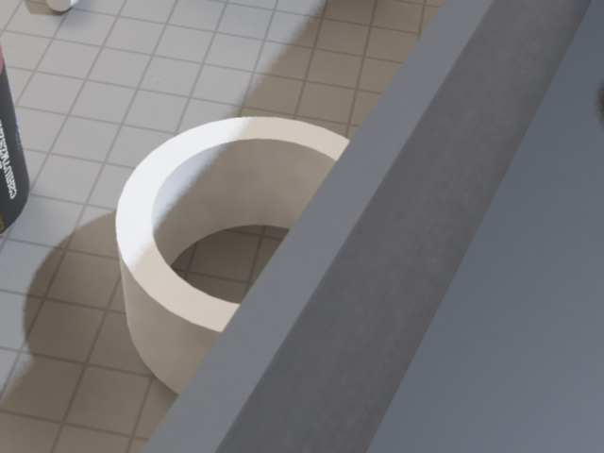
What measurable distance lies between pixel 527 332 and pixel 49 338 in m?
0.174

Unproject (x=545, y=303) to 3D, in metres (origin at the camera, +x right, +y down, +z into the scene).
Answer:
(0.092, 0.029, 0.377)

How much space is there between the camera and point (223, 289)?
0.376m

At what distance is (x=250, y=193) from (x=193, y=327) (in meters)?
0.088

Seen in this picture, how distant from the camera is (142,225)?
0.331 m

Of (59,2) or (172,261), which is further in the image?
(59,2)

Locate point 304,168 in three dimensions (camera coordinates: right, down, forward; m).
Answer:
(0.001, -0.022, 0.369)

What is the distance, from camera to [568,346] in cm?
36.4

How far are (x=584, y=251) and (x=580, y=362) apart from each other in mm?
54

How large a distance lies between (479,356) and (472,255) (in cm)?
4.7

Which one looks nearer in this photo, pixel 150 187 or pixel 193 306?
pixel 193 306

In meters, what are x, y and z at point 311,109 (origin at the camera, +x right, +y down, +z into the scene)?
(0.004, -0.053, 0.445)

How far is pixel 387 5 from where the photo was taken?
0.499 m

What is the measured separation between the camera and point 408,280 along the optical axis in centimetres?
26.6

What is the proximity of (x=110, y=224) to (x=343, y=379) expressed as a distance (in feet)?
0.620

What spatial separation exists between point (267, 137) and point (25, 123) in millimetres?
126

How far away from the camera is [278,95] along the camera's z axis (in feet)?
1.474

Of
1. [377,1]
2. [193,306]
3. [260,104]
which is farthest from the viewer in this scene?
[377,1]

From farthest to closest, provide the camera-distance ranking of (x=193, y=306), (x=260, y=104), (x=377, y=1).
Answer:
(x=377, y=1) > (x=260, y=104) > (x=193, y=306)

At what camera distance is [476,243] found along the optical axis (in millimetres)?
395

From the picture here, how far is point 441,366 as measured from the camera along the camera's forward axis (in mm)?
355

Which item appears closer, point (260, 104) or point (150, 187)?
point (150, 187)

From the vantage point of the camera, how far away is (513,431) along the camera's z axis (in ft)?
1.115
